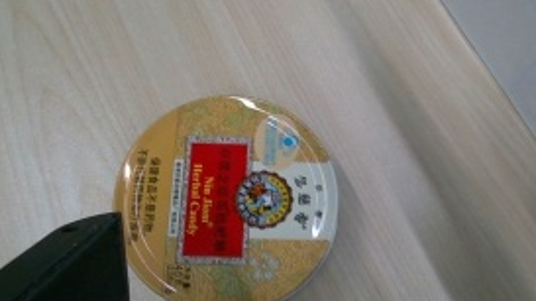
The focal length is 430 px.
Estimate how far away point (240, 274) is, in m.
0.13
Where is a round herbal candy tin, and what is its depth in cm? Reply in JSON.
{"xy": [224, 191], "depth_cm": 13.3}
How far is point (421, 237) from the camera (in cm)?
15.5
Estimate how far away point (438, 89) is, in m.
0.17
